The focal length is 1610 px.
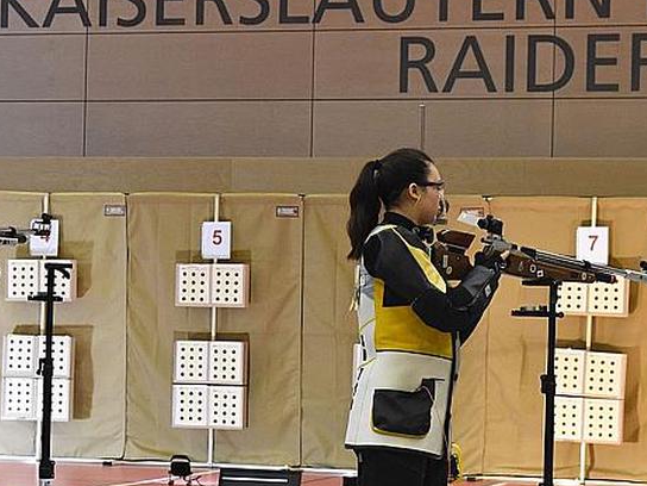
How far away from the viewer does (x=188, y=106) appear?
1387cm

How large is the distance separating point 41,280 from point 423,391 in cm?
821

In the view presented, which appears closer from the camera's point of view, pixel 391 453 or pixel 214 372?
pixel 391 453

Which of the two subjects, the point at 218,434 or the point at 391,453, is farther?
the point at 218,434

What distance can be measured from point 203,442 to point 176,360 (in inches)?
27.3

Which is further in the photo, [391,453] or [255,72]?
[255,72]

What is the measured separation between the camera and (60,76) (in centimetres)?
1411

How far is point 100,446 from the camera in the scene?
12533mm

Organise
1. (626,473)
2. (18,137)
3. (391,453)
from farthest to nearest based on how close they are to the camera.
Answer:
(18,137) → (626,473) → (391,453)

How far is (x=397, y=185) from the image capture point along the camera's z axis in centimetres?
477

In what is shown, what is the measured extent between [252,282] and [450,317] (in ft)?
26.0

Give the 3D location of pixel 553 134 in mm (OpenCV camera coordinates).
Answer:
(1872, -886, 13226)

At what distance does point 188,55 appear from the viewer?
13.9 m

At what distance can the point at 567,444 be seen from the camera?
11956 millimetres

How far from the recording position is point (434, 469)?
15.4 ft

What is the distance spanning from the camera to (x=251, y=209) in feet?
40.6

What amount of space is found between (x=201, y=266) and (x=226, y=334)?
22.2 inches

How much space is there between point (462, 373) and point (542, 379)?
18.8ft

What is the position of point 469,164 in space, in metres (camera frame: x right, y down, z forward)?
(1.11, -0.59, 12.38)

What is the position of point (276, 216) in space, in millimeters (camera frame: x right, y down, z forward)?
(-359, -205, 12335)

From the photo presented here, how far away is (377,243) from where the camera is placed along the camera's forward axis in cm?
465

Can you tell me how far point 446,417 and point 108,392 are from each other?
8102mm

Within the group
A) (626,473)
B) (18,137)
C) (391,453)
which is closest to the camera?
(391,453)
